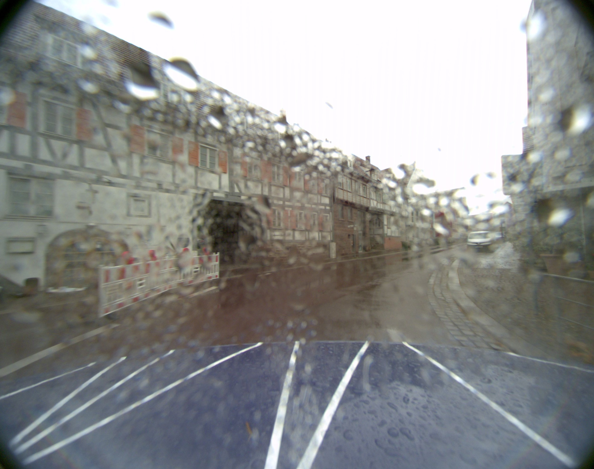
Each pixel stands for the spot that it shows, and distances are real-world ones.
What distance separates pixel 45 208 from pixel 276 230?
9122 mm

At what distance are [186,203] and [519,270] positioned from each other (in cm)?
1370

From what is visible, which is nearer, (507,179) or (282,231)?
(507,179)

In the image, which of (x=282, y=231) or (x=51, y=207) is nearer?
(x=51, y=207)

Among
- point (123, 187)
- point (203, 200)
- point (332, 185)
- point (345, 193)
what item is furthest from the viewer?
point (345, 193)

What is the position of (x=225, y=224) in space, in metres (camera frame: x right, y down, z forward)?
(-5.61, -0.96, 16.14)

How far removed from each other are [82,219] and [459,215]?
6624 cm

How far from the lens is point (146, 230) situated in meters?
8.42

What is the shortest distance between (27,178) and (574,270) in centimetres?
1706

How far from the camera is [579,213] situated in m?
6.55

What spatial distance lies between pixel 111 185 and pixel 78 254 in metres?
2.69

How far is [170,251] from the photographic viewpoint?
8957 millimetres

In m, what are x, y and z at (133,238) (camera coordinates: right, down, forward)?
(-6.41, 0.06, 8.14)

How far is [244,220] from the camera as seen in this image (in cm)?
1372

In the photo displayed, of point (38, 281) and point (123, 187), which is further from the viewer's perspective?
point (123, 187)

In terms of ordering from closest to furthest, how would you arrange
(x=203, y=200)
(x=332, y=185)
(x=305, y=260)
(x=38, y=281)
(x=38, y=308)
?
(x=38, y=308)
(x=38, y=281)
(x=203, y=200)
(x=305, y=260)
(x=332, y=185)

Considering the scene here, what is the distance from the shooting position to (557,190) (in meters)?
6.37

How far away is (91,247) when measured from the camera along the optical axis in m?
7.35

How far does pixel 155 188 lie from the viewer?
8700 mm

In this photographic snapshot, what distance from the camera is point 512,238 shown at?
9.48 metres

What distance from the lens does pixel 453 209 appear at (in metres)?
49.6

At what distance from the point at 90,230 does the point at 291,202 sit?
377 inches

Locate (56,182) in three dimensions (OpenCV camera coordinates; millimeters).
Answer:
(-7986, -1791, 6882)
